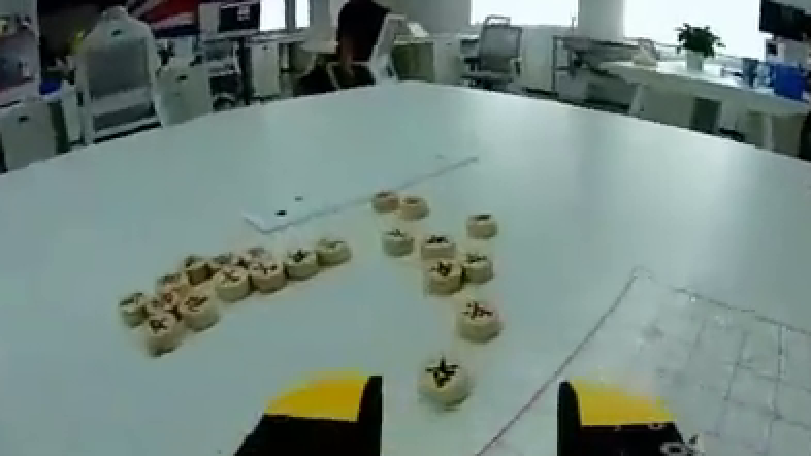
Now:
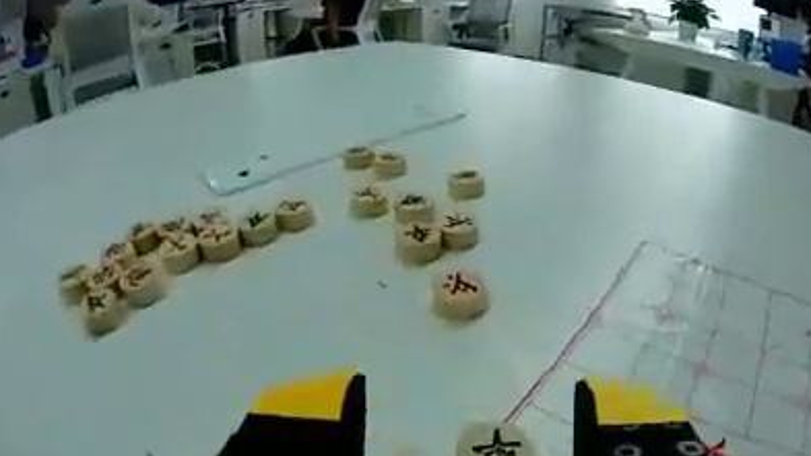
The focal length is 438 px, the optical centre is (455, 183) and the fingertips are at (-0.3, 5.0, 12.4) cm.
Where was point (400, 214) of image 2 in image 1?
[425, 252]
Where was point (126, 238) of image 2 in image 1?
[180, 269]
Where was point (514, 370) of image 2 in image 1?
[522, 380]
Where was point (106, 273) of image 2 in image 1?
[164, 300]
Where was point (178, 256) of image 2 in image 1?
[232, 287]
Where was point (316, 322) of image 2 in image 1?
[358, 343]
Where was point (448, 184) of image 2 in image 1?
[467, 225]
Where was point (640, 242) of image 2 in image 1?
[635, 271]
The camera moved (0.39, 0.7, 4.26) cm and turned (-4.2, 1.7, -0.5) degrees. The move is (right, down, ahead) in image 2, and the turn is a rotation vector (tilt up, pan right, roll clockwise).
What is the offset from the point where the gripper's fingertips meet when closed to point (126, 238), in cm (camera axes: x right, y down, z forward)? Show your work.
Match in image 1: (180, 269)
Lens distortion: too large to triangulate
Estimated depth ≈ 22.7 cm
Right of the camera ≈ -21.7 cm
Down from the camera ≈ 3.6 cm
Offset = (right, down, depth) - fingertips = (-21.7, 3.6, 22.7) - (-0.3, 5.0, 12.4) = (-21.4, -1.4, 10.3) cm
Would closing now pinch that exact spot? no
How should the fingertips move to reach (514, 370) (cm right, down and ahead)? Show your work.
Match in image 1: (522, 380)
Lens distortion: too large to triangulate
Estimated depth ≈ 17.5 cm
Right of the camera ≈ 2.6 cm
Down from the camera ≈ 8.0 cm
Offset = (right, down, depth) - fingertips = (2.6, 8.0, 17.5) - (-0.3, 5.0, 12.4) = (2.9, 3.0, 5.1) cm
Would closing now pinch that exact spot? no
